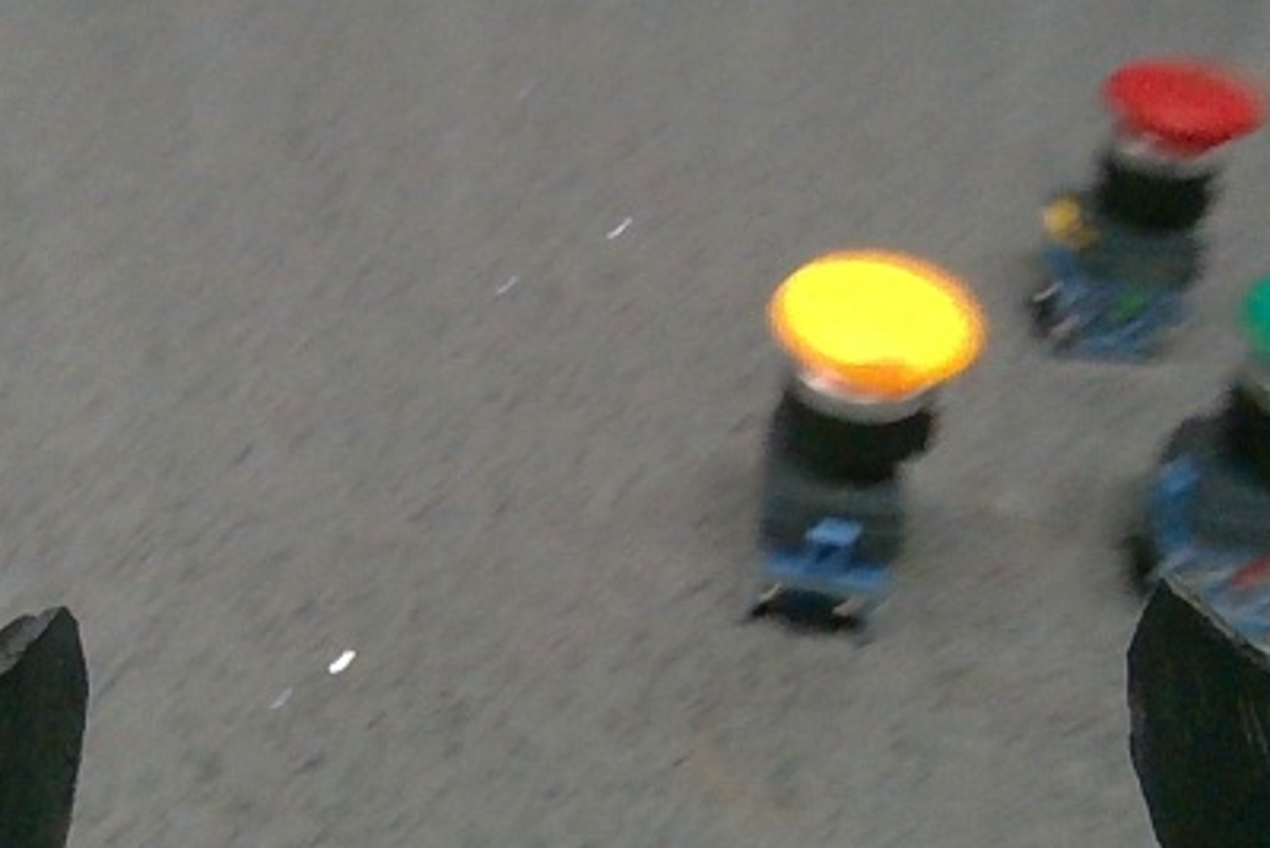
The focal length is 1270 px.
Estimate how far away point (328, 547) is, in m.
0.294
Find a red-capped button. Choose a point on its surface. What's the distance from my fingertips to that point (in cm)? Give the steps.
Where the fingertips would meet: pixel (579, 639), depth ≈ 10.2 cm
Red-capped button: pixel (1185, 106), depth ≈ 31.5 cm
Forward = object depth - fingertip depth = 31.5 - 10.2 = 21.3 cm
Right of the fingertips ≈ 17.1 cm
Down from the fingertips ≈ -8.8 cm
Straight-line distance = sqrt(forward^2 + right^2 + down^2) = sqrt(21.3^2 + 17.1^2 + (-8.8)^2) = 28.7 cm
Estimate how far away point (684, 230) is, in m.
0.410
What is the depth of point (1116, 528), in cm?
30.2
